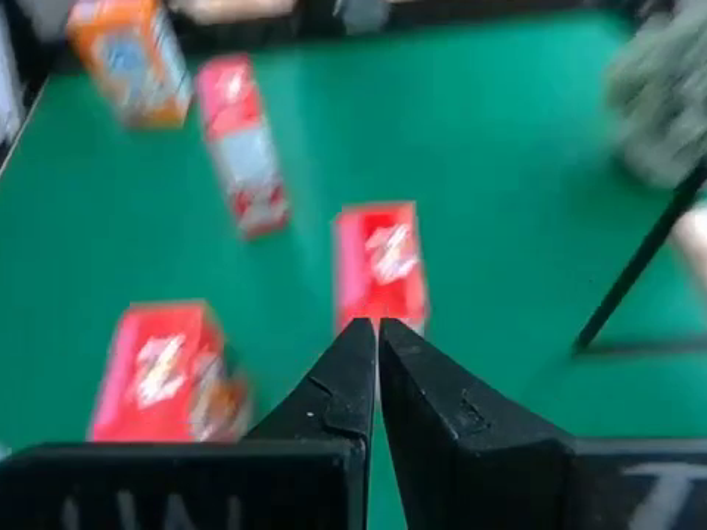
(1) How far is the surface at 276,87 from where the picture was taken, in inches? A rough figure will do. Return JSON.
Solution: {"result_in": 22}
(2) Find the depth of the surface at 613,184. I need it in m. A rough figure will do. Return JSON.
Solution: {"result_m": 0.43}
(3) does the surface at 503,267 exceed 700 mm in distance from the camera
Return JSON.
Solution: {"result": false}
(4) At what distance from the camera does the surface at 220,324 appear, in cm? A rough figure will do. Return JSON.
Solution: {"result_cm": 38}
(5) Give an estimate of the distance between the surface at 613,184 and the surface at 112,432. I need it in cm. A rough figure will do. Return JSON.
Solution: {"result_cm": 43}
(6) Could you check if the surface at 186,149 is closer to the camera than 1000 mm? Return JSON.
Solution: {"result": true}
